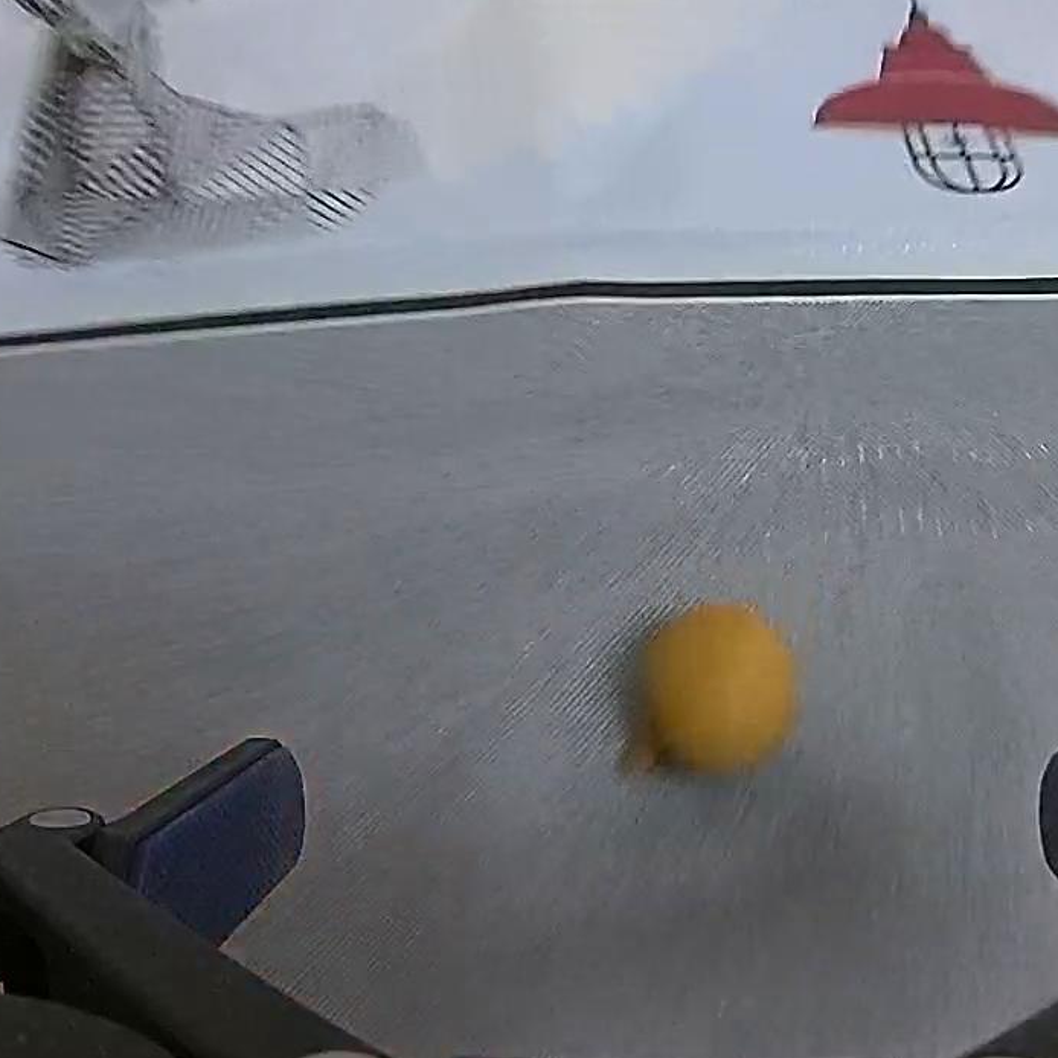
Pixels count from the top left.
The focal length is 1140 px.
Let's figure out how wide the yellow-green fruit at column 721, row 666 is.
a. 5cm b. 3cm c. 1cm
b.
Depth reading at the yellow-green fruit at column 721, row 666?
a. 9cm b. 5cm c. 2cm d. 19cm
d.
